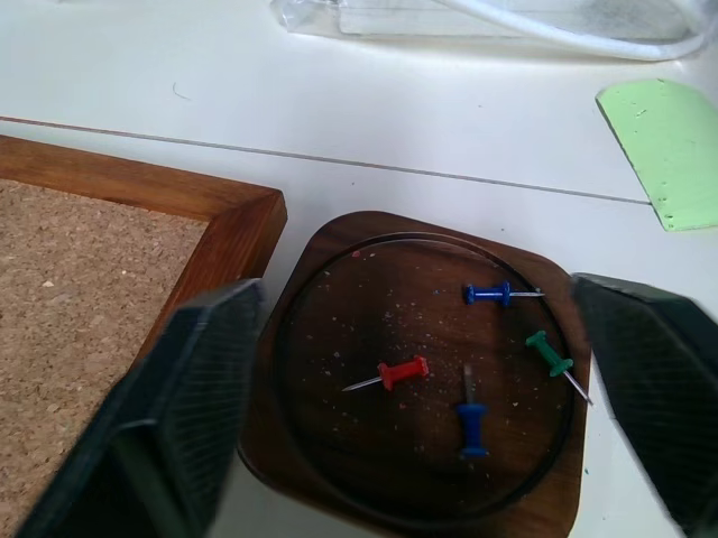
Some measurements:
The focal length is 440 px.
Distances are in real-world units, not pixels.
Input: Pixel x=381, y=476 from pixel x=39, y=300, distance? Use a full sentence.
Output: A string stretched from pixel x=381, y=476 to pixel x=39, y=300 would measure 11.5 cm.
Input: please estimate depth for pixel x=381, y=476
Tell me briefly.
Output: Pixel x=381, y=476 lies at roughly 10.9 cm from the camera.
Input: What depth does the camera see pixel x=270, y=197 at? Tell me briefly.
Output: Pixel x=270, y=197 has a depth from the camera of 15.7 cm.
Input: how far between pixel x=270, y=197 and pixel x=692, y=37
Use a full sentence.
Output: Measured in 3D, the distance from pixel x=270, y=197 to pixel x=692, y=37 is 22.5 cm.
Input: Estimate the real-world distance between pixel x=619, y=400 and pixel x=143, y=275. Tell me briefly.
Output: The estimated distance from pixel x=143, y=275 to pixel x=619, y=400 is 13.3 cm.
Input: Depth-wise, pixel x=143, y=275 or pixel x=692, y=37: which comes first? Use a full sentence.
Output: Weighing pixel x=143, y=275 against pixel x=692, y=37 for camera distance, the nearer is pixel x=143, y=275.
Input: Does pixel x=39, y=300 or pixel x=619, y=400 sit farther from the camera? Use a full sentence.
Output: Depth comparison of pixel x=39, y=300 and pixel x=619, y=400: the farther is pixel x=39, y=300.
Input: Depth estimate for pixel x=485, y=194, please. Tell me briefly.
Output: The camera sees pixel x=485, y=194 at a depth of 17.4 cm.
